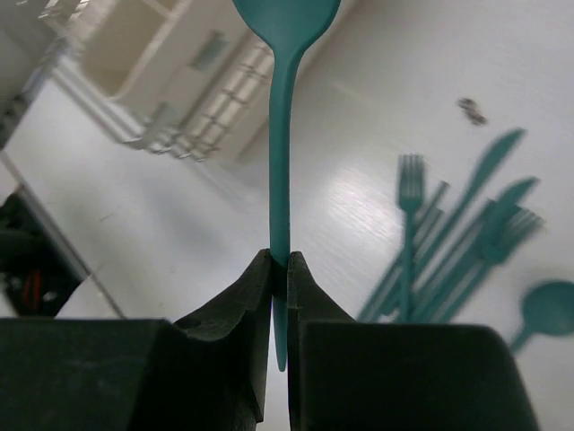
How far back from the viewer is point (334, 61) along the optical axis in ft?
1.184

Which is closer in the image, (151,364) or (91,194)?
(151,364)

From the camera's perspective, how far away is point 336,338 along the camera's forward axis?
32 millimetres

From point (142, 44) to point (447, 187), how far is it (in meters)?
0.263

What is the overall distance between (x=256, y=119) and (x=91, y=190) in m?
0.264

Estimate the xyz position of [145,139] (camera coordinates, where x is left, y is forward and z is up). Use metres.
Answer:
(0.108, 0.253, 0.053)

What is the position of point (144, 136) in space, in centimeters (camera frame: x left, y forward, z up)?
(10.7, 25.0, 5.5)

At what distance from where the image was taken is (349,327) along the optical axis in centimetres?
3.3

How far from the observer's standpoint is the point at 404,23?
0.339m

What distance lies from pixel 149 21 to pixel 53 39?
18.06 inches

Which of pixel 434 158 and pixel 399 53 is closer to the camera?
pixel 434 158

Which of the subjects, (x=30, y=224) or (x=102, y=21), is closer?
(x=102, y=21)

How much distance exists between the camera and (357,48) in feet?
1.160

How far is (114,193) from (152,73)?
0.912 feet

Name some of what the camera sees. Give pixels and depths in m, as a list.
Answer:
- large spoon (283,135): 0.117 m

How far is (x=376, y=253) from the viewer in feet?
1.028

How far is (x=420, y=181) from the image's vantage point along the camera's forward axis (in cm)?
30.9

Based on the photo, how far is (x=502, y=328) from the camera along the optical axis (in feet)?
0.881
